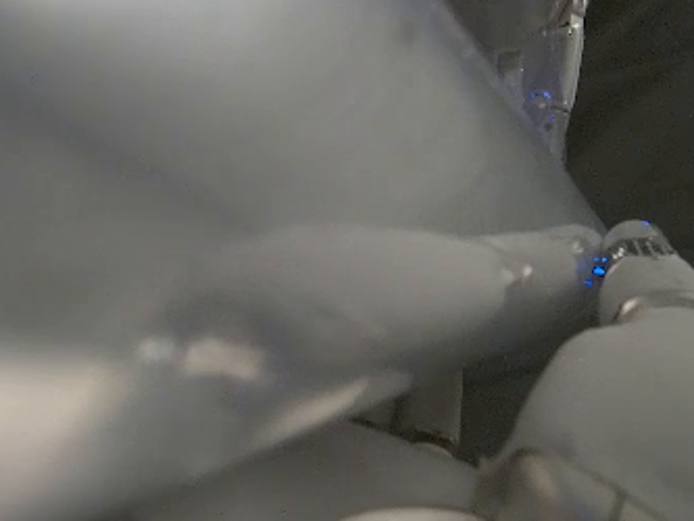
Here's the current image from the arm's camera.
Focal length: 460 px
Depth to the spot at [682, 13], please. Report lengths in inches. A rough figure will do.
Close to 29 in.

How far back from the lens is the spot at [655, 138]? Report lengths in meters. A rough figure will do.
Its depth is about 0.66 m.

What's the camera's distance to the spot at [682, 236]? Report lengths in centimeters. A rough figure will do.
Its depth is about 60 cm.

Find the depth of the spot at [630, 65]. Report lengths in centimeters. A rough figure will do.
About 72 cm.

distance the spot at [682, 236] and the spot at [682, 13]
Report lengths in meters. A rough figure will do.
It's about 0.37 m.

